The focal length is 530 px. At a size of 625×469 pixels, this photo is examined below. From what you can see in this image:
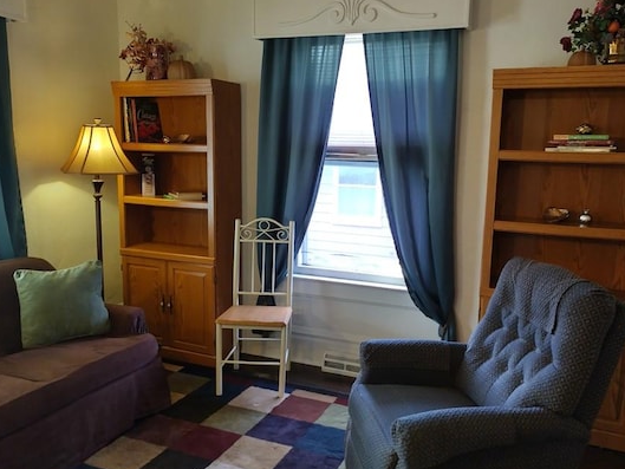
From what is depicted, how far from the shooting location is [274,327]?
2.99 metres

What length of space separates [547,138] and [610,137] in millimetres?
297

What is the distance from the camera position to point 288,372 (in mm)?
3448

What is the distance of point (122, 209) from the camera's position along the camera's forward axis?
11.9ft

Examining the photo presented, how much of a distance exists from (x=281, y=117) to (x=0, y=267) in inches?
68.5

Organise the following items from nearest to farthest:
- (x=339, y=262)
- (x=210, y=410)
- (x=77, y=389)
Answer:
(x=77, y=389) → (x=210, y=410) → (x=339, y=262)

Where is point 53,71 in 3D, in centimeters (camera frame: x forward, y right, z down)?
(337, -160, -101)

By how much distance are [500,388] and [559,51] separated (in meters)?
1.80

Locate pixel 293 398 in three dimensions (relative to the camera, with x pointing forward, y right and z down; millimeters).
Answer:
(3081, -107, 941)

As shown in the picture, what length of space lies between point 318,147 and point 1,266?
5.98 feet

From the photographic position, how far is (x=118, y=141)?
137 inches

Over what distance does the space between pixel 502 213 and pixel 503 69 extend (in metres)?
0.78

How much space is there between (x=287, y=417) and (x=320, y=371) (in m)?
0.63

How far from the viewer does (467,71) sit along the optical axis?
2908 millimetres

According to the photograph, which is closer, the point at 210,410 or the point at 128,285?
the point at 210,410

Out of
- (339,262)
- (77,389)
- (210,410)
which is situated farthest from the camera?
(339,262)

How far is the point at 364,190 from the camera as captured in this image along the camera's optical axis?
335 cm

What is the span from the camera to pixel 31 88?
3.23 metres

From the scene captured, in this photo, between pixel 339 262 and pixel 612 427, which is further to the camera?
pixel 339 262

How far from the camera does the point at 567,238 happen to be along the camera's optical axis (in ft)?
9.25

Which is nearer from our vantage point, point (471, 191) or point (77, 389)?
point (77, 389)

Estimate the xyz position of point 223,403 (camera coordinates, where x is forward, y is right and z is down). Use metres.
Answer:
(3.02, -0.49, 0.94)

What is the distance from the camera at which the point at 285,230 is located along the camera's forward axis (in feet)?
11.2
